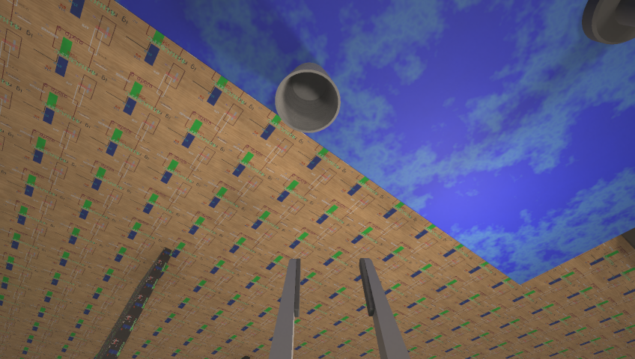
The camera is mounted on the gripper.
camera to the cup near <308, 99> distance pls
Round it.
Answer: Roughly 44 cm.
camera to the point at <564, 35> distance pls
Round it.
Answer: Roughly 39 cm.
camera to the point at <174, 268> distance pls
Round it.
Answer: Roughly 182 cm.
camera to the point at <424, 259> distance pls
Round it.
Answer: Roughly 177 cm.
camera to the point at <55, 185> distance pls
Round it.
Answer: Roughly 144 cm.
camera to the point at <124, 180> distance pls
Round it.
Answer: Roughly 142 cm.
